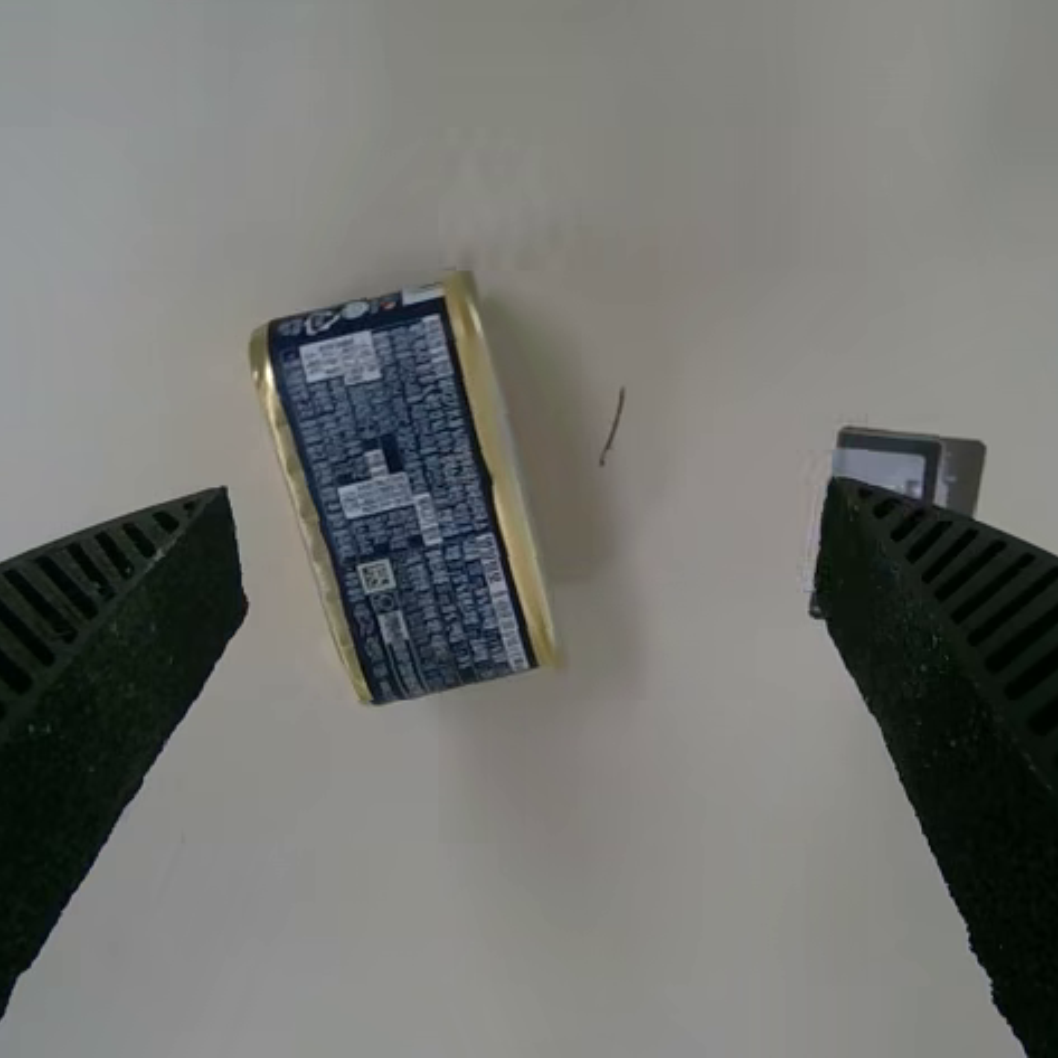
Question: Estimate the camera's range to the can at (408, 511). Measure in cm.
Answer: 19.4 cm

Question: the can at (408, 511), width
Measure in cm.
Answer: 4.8 cm

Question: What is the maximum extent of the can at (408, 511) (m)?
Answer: 0.091 m

